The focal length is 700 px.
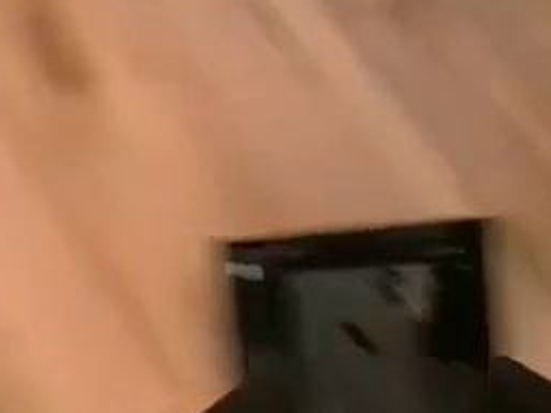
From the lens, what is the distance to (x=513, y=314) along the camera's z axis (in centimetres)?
14.1

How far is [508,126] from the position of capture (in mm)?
140

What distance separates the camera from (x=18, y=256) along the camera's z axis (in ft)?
0.691

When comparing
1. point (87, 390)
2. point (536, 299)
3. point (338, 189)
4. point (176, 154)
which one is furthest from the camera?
point (87, 390)

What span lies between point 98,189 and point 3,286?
0.049 meters

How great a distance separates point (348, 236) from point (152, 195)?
0.185ft

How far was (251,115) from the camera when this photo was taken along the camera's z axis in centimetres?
16.9

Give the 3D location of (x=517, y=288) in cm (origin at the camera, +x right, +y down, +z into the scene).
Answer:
(5.0, 1.7, 14.1)

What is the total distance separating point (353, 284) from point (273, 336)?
26mm

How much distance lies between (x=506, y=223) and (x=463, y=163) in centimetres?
1.5

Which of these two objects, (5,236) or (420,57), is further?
(5,236)

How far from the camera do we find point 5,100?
209 millimetres

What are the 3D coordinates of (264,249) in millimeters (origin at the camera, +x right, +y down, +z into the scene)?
(-2, 11, 169)

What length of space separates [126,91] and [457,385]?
11.1cm

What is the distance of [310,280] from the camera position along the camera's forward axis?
163mm

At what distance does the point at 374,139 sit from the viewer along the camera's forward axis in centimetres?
15.4

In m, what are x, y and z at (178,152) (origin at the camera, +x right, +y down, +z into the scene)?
(-0.024, -0.013, 0.180)

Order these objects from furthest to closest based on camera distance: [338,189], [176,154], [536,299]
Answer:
[176,154] → [338,189] → [536,299]

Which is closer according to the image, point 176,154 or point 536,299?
point 536,299

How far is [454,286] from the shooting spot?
0.146 m

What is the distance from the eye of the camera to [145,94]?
0.184 metres

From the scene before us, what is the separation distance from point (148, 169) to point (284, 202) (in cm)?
4.0

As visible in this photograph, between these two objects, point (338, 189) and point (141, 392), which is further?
point (141, 392)
